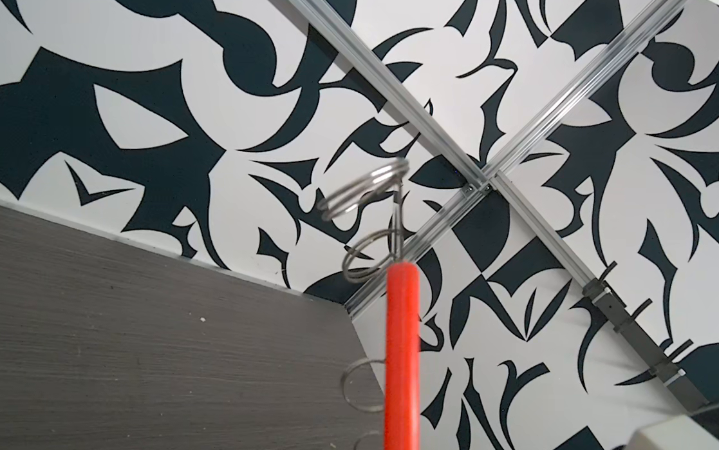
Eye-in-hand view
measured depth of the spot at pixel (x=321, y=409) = 70.3cm.
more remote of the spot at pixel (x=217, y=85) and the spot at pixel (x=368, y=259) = The spot at pixel (x=368, y=259).
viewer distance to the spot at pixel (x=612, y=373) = 68.5cm.
